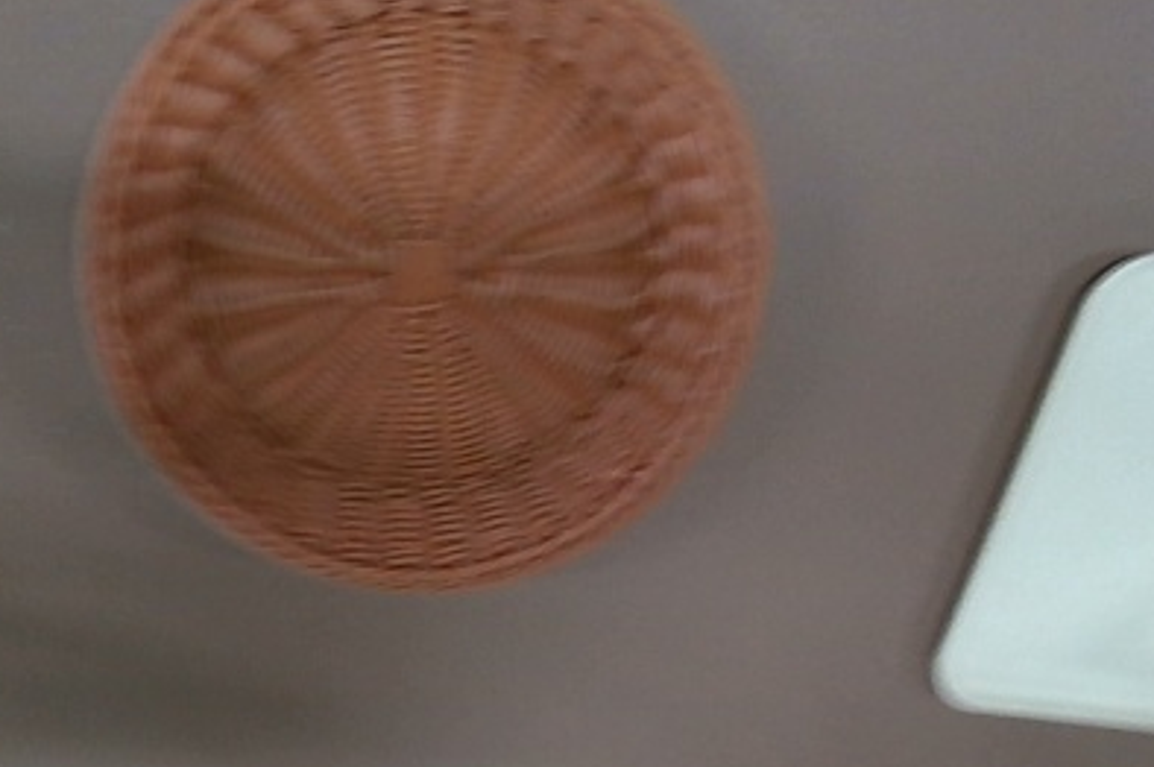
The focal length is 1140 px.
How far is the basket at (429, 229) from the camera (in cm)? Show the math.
Physical span ≈ 28.9 cm
Opposite edges: (141, 439), (709, 61)
Span in the image = sqrt((709 - 141)^2 + (439 - 61)^2) = 682 px
Depth = focal length * physical span / span in the image = 1140 * 28.9 / 682 = 48.3 cm
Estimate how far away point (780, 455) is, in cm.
59.3
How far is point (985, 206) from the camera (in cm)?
54.3
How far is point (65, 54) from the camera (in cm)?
49.2
